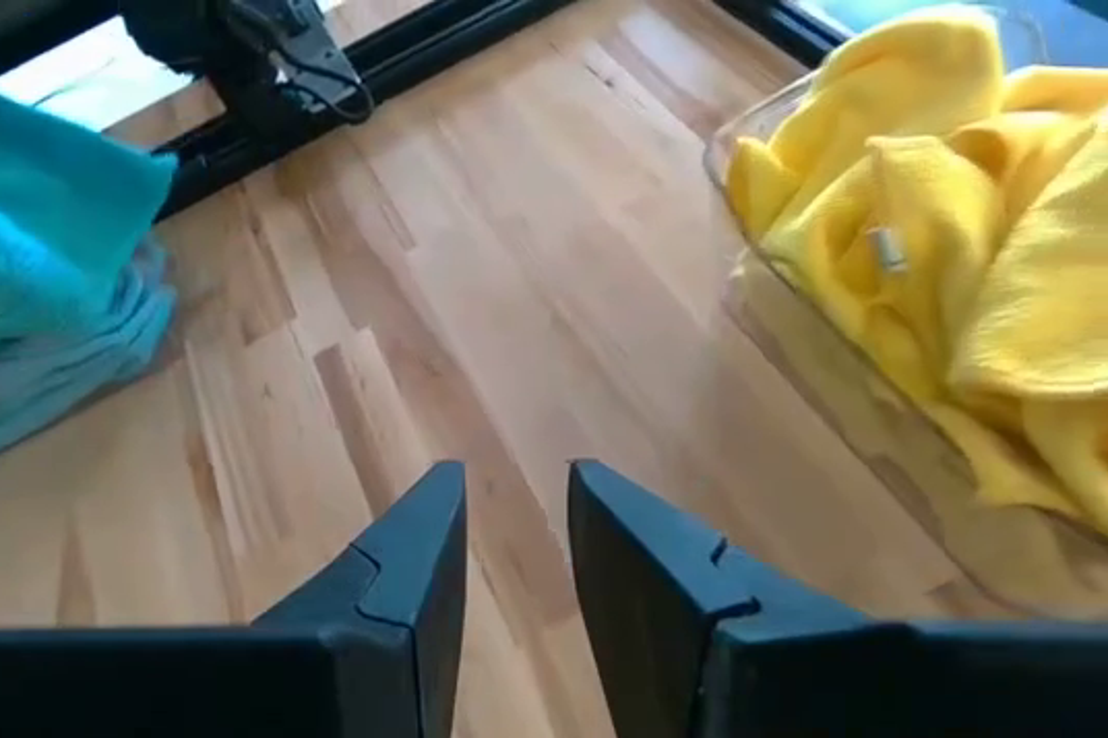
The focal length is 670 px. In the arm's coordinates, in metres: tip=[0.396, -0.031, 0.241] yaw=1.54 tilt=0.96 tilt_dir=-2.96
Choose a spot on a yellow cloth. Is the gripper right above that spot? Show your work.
Yellow cloth: at (933, 151)
Spot straight below the gripper: (634, 692)
Offset right in the image ~ 0.137 m
Offset up in the image ~ 0.158 m
Image right, in the arm's axes = (cos(yaw), sin(yaw)) = (cos(1.54), sin(1.54)) = (0.031, 1.000)
Image up, in the arm's axes = (-sin(yaw), cos(yaw)) = (-1.000, 0.031)
Move = offset right * image right + offset up * image up = 0.137 * (0.031, 1.000) + 0.158 * (-1.000, 0.031) = (-0.154, 0.142) m
Target = tip + move = (0.396, -0.031) + (-0.154, 0.142) = (0.242, 0.111) m
Distance to move = sqrt((-0.154)**2 + 0.142**2) = 0.209 m
Lined up (within 0.02 m)? 0.209 >= 0.02, so no
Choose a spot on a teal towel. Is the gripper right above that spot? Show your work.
Teal towel: at (38, 220)
Spot straight below the gripper: (634, 692)
Offset right in the image ~ -0.328 m
Offset up in the image ~ 0.266 m
Image right, in the arm's axes = (cos(yaw), sin(yaw)) = (cos(1.54), sin(1.54)) = (0.031, 1.000)
Image up, in the arm's axes = (-sin(yaw), cos(yaw)) = (-1.000, 0.031)
Move = offset right * image right + offset up * image up = -0.328 * (0.031, 1.000) + 0.266 * (-1.000, 0.031) = (-0.276, -0.320) m
Target = tip + move = (0.396, -0.031) + (-0.276, -0.320) = (0.120, -0.351) m
Distance to move = sqrt((-0.276)**2 + (-0.320)**2) = 0.423 m
Lined up (within 0.02 m)? 0.423 >= 0.02, so no
